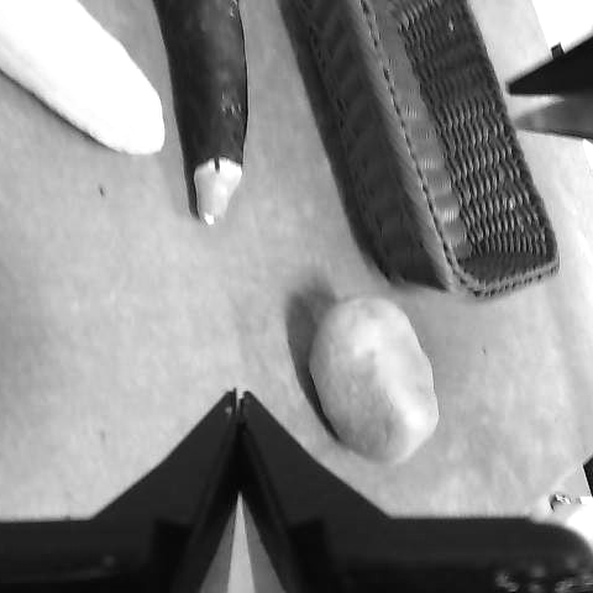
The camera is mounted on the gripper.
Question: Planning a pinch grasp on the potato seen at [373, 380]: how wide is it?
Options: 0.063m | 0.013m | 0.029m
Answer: 0.063m

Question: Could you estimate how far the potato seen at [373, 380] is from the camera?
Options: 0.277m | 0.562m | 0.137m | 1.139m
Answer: 0.277m

